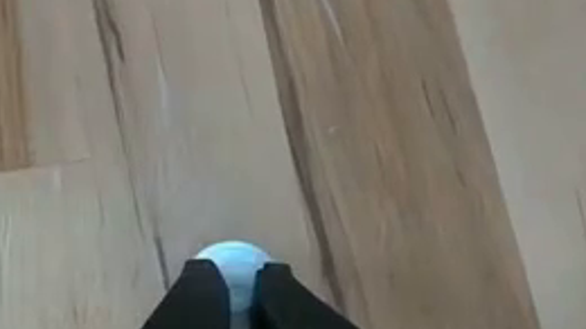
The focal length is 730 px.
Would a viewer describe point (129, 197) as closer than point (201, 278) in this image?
No

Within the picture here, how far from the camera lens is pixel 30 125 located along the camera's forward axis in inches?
6.09

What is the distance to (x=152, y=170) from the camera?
15.6 centimetres

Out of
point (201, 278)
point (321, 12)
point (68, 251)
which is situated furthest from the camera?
point (321, 12)

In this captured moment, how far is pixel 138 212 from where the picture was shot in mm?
153

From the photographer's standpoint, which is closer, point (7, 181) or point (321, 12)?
point (7, 181)

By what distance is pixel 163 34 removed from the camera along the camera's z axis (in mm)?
165

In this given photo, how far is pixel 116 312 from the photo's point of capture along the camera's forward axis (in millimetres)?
146

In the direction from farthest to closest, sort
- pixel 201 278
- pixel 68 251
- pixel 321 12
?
1. pixel 321 12
2. pixel 68 251
3. pixel 201 278

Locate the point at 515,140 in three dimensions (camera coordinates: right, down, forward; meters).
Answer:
(0.048, -0.005, 0.170)

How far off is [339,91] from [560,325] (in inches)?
2.65

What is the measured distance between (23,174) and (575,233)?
119 mm

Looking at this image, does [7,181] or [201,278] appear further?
[7,181]

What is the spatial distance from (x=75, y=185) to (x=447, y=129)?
0.083 m

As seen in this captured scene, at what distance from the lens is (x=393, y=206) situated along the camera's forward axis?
16.1cm

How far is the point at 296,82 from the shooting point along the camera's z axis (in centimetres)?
16.7

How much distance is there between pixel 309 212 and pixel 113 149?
0.044m

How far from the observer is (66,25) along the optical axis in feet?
0.533

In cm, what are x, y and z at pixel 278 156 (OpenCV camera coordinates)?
(-0.4, -0.2, 16.1)

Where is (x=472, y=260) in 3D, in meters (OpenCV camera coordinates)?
(0.037, 0.020, 0.161)

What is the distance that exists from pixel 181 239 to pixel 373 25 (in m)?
0.067

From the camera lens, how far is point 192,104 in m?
0.161

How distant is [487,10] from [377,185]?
51 mm
